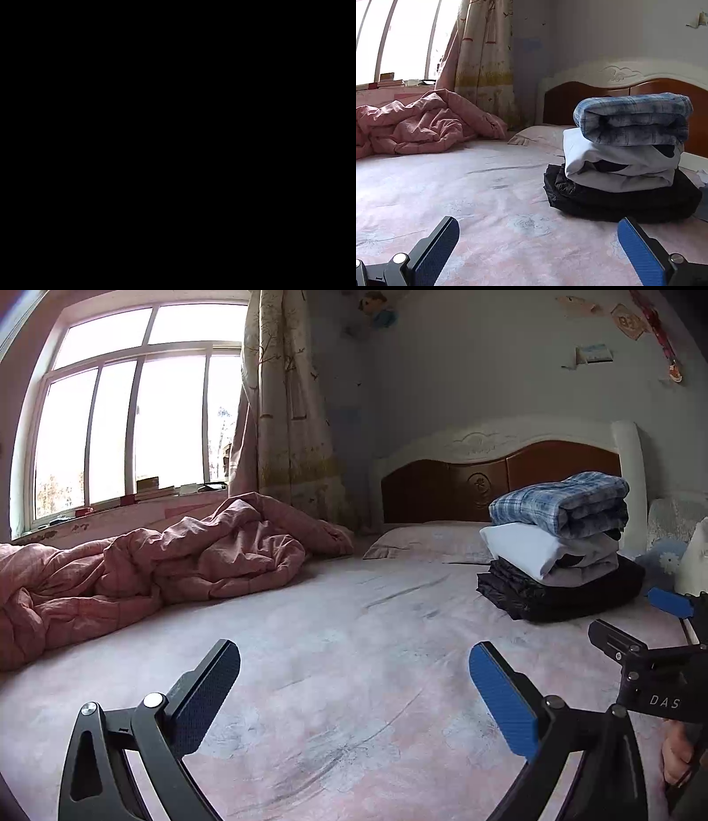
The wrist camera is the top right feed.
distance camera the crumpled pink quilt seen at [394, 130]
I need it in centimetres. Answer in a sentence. Seen from the camera, the crumpled pink quilt seen at [394, 130] lies at a depth of 65.6 centimetres.
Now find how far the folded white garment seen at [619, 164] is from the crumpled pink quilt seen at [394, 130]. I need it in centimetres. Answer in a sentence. The straight-line distance between the crumpled pink quilt seen at [394, 130] and the folded white garment seen at [619, 164] is 82.5 centimetres.
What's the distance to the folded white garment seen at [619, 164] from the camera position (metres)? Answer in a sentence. The depth of the folded white garment seen at [619, 164] is 0.270 metres.
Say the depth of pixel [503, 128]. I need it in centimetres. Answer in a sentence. In this image, the depth of pixel [503, 128] is roughly 103.8 centimetres.
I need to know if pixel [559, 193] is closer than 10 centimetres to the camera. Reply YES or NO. NO
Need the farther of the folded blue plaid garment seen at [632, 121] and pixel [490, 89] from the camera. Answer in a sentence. Seen from the camera, of the folded blue plaid garment seen at [632, 121] and pixel [490, 89] the further one is pixel [490, 89].
